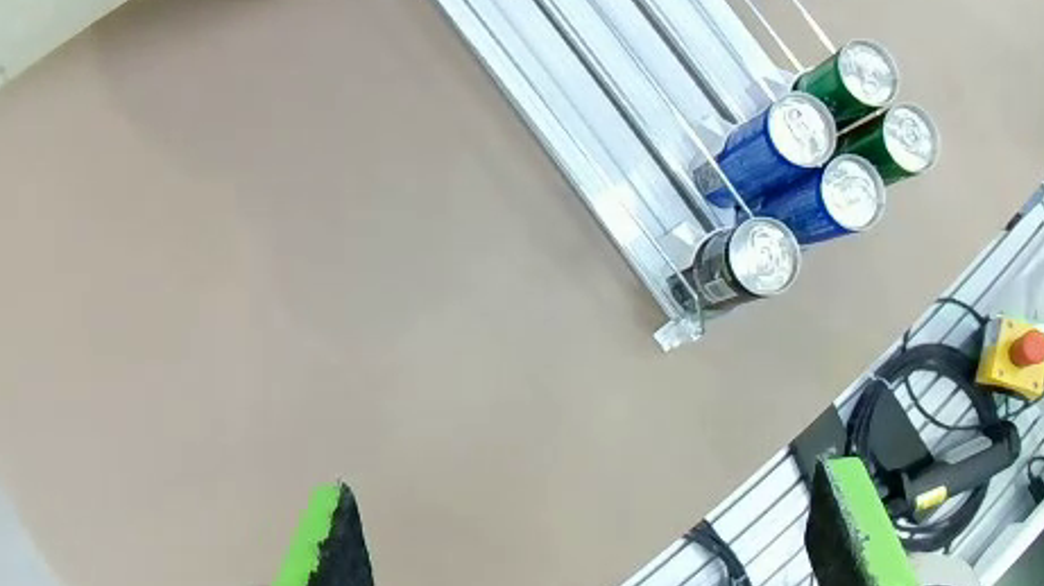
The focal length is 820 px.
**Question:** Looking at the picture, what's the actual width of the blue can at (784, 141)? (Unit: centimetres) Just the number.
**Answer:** 5.0

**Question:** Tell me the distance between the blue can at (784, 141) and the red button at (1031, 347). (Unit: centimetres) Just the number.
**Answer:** 47.5

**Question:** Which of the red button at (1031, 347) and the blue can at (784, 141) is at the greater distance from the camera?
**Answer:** red button

